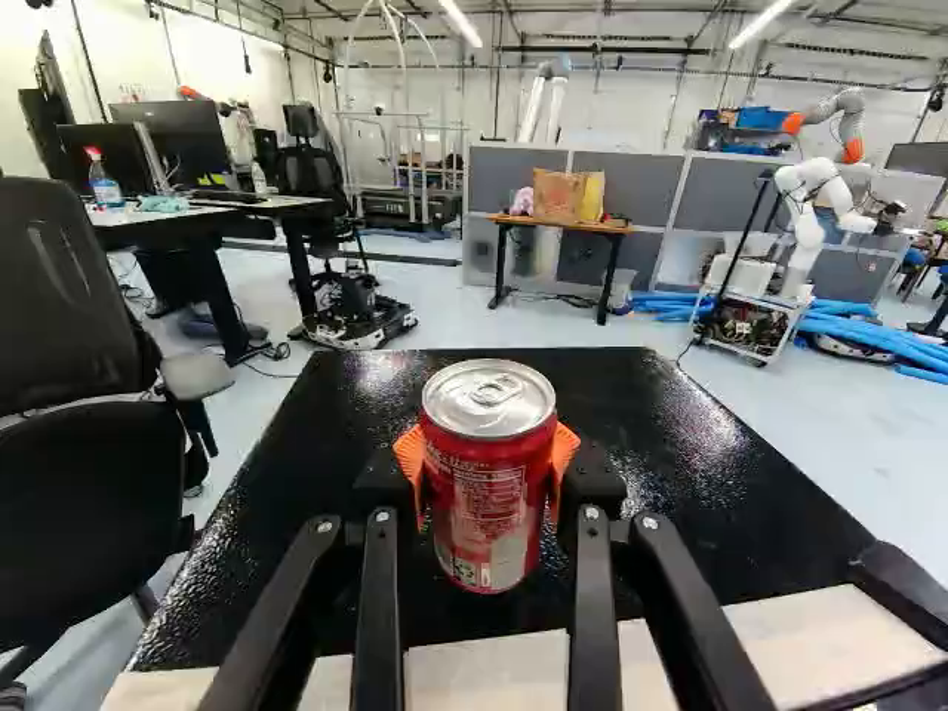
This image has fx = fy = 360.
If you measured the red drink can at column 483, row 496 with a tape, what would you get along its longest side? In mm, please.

117 millimeters.

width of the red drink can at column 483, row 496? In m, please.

0.051 meters.

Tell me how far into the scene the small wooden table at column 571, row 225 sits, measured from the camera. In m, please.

2.297 meters.

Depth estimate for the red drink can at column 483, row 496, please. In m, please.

0.147 meters.

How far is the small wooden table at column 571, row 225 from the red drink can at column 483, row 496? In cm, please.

242.7 centimeters.

